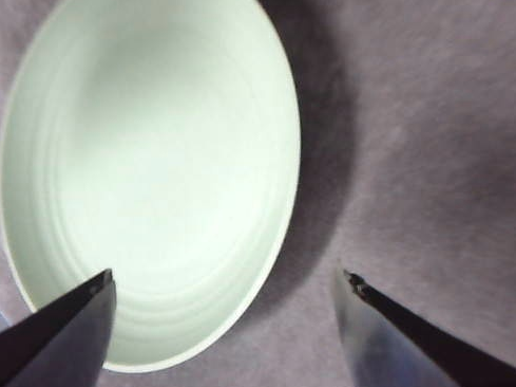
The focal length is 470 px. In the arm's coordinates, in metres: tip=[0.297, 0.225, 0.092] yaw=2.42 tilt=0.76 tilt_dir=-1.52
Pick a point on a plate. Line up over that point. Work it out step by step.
Plate: at (146, 150)
Spot straight below the gripper: (342, 290)
Gap right in the image ≈ -0.105 m
Gap up in the image ≈ 0.070 m
Image right, in the arm's axes = (cos(yaw), sin(yaw)) = (cos(2.42), sin(2.42)) = (-0.751, 0.661)
Image up, in the arm's axes = (-sin(yaw), cos(yaw)) = (-0.661, -0.751)
Move = gap right × image right + gap up × image up = -0.105 × (-0.751, 0.661) + 0.070 × (-0.661, -0.751) = (0.033, -0.122) m
New position = tip + move = (0.297, 0.225) + (0.033, -0.122) = (0.330, 0.103) m
Length of the move = √(0.033² + (-0.122)²) = 0.126 m
Lined up to begin with (within 0.02 m)? 0.126 ≥ 0.02, so no
